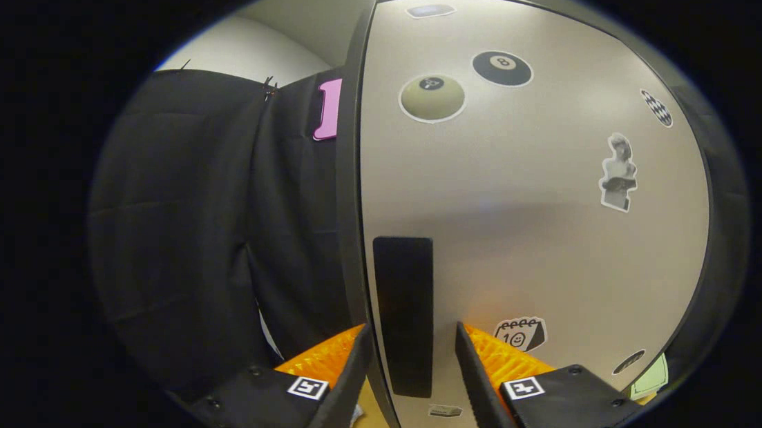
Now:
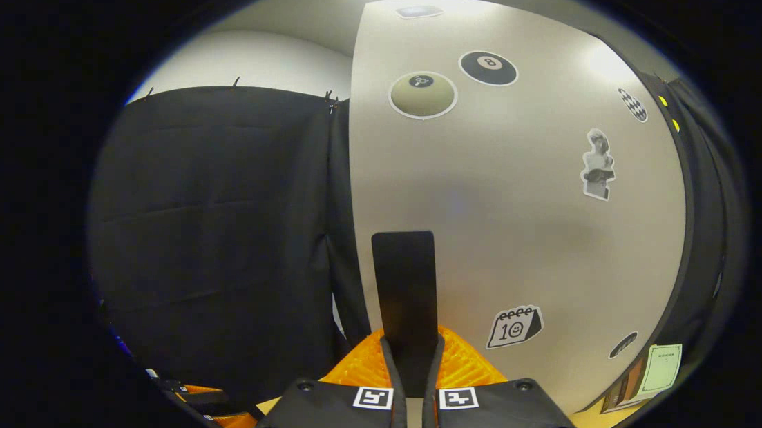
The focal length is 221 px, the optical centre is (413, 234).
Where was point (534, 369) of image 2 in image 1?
hidden
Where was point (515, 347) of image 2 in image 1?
hidden
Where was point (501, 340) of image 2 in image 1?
hidden
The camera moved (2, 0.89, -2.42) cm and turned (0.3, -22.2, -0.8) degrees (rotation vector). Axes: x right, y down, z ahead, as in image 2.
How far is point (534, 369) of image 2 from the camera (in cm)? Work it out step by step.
Match in image 1: hidden, so can't triangulate
Depth by eye ≈ 12.9 cm
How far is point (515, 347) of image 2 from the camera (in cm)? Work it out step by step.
Match in image 1: hidden, so can't triangulate
Depth by eye ≈ 13.0 cm
